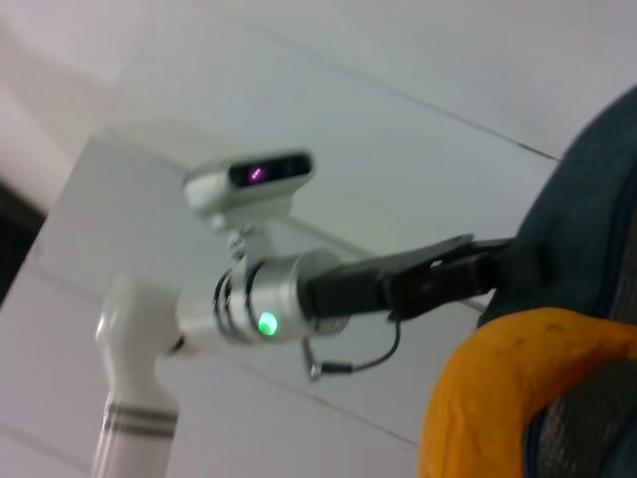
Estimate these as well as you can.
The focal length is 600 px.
**Question:** From where this photo was taken, how far away is the spot at pixel 609,30?
**Answer:** about 46 cm

**Question:** Hey, which is nearer the camera, the spot at pixel 312,301 or the spot at pixel 605,97?
**Answer:** the spot at pixel 312,301

**Question:** The spot at pixel 605,97 and the spot at pixel 312,301: distance?
**Answer:** about 35 cm

